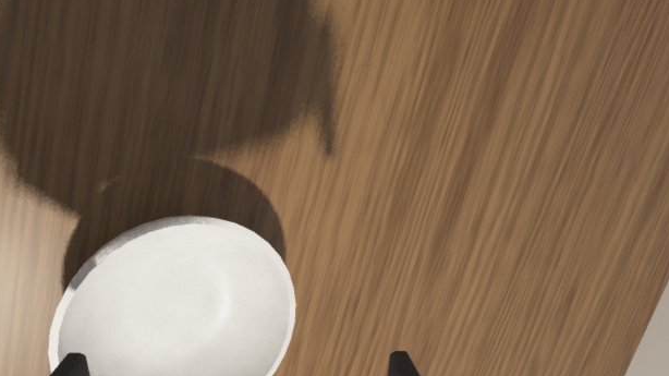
gripper has to go left to reach the bowl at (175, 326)?
Options: No | Yes
Yes
Tell me the sideways offset of point (178, 286) relative to the end effector.
Options: 0.035 meters to the right | 0.035 meters to the left
0.035 meters to the left
Please check if the fingers are aligned to point (149, 270) within 0.03 meters.
Options: Yes | No
No
How big is the sideways gap from the hand to point (578, 186), and which way?
Options: 0.235 meters to the right | 0.235 meters to the left
0.235 meters to the right
Is the bowl beyond where the jaws end up after a 0.13 meters advance along their pointing direction?
Options: Yes | No
No
